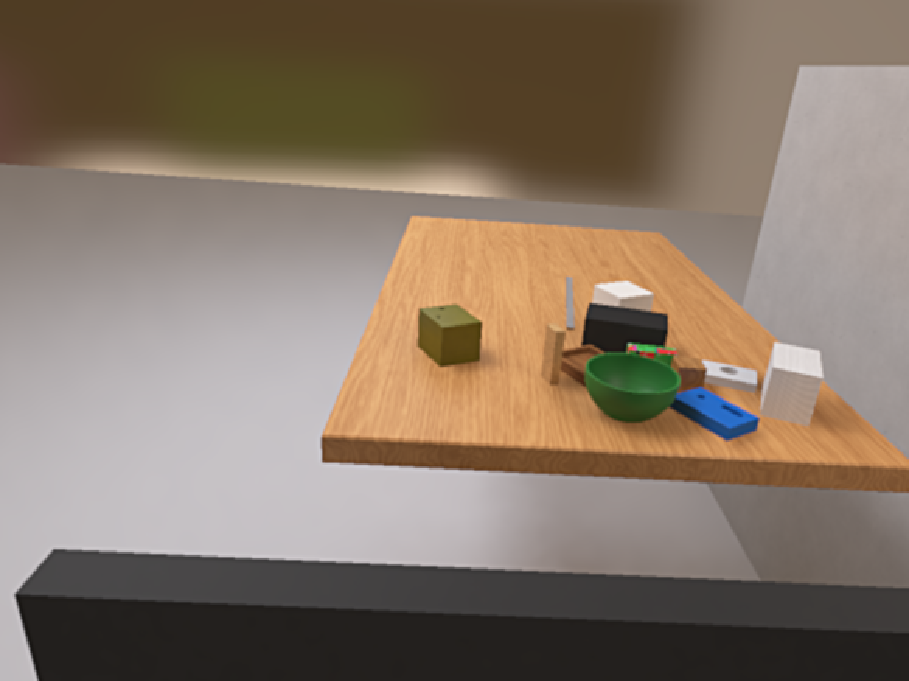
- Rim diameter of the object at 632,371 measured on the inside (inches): 3.5
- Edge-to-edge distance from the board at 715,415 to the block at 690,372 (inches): 0.4
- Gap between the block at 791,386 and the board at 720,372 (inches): 0.3
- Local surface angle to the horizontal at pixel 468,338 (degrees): 90
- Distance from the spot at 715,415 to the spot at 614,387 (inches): 4.4
